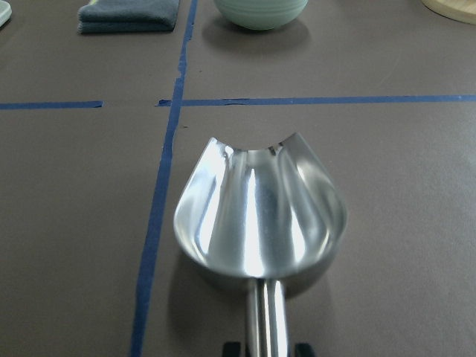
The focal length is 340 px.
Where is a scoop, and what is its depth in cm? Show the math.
Position in the image: (260, 219)
Opposite edges: (179, 201), (325, 268)
Apparent size = √((325 - 179)² + (268 - 201)²) = 161 px
Actual size ≈ 10.2 cm
Depth = focal length × actual size / apparent size = 340 × 10.2 / 161 = 21.5 cm
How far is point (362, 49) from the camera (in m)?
0.41
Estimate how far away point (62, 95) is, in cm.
34.9
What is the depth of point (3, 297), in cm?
20.8
